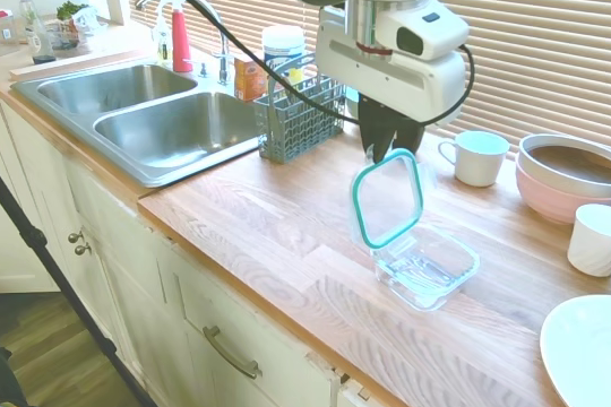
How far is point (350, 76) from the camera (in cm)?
53.7
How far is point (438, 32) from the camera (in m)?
0.418
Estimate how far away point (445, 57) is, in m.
0.434
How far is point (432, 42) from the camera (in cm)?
41.2
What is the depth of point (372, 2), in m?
0.430
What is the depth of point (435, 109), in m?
0.460
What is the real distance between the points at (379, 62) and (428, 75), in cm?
6.8
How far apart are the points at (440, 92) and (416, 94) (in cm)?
3.5
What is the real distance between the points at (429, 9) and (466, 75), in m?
0.076
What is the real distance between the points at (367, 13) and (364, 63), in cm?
7.8
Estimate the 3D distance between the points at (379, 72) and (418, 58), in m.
0.068
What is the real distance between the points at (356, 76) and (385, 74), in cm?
4.6
